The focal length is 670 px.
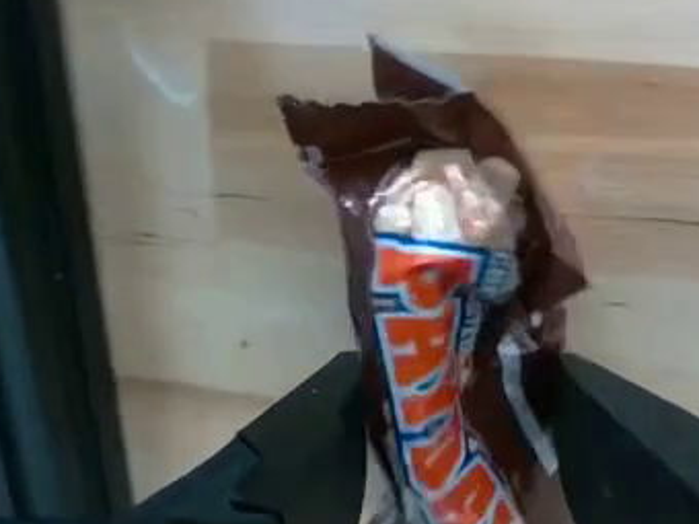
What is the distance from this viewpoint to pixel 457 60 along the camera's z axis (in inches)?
3.97

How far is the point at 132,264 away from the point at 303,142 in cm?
6.0

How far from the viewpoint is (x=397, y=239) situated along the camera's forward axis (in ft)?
0.271

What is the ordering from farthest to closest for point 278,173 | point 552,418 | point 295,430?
point 278,173
point 552,418
point 295,430

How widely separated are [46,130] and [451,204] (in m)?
0.080

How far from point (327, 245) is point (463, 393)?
44 millimetres

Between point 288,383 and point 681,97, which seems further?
point 288,383

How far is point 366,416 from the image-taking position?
93 mm

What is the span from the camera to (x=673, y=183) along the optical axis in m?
0.095

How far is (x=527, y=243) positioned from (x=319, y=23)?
0.050 metres

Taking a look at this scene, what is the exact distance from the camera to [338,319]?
12.7cm

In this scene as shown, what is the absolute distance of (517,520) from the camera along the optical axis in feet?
0.298

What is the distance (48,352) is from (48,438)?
0.059 feet

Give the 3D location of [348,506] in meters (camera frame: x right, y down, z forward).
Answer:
(0.000, 0.031, 0.085)

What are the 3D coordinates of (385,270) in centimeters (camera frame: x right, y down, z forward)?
(0.5, 0.1, 8.3)

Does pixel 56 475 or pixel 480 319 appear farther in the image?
pixel 56 475

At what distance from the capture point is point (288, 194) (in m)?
0.121

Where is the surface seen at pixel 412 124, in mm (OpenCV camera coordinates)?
(9, -19, 92)

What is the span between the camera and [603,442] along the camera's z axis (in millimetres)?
81

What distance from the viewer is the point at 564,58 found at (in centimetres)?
9.5

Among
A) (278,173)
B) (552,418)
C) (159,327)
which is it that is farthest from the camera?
(159,327)

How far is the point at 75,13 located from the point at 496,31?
77 millimetres

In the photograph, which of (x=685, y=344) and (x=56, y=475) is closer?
(x=685, y=344)
